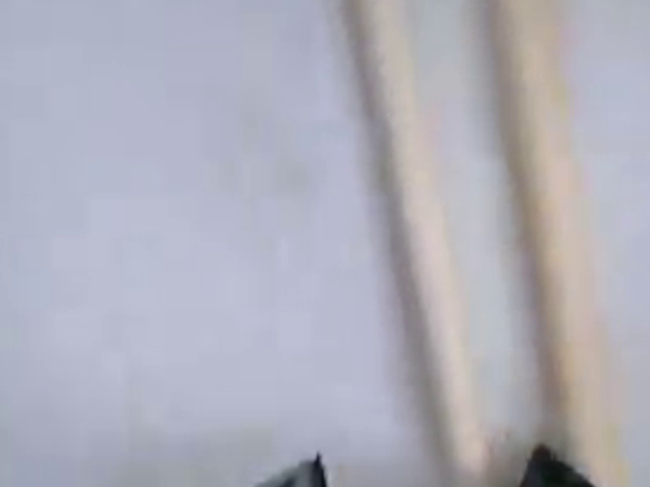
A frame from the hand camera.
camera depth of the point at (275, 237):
128 millimetres
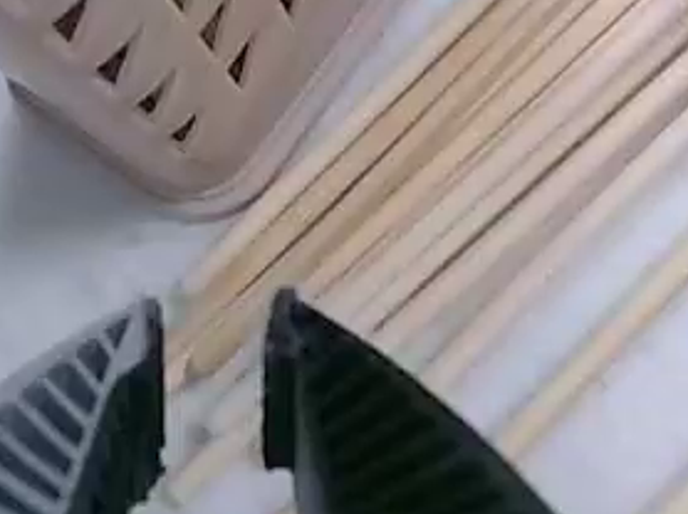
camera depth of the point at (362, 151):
219 millimetres
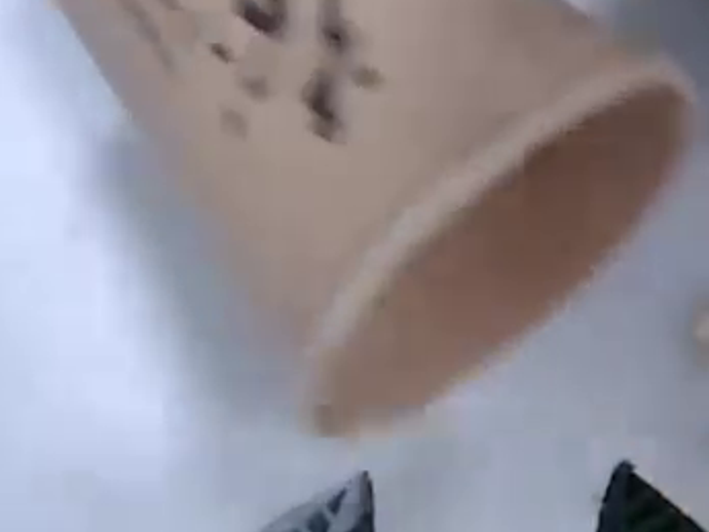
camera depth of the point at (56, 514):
192 millimetres
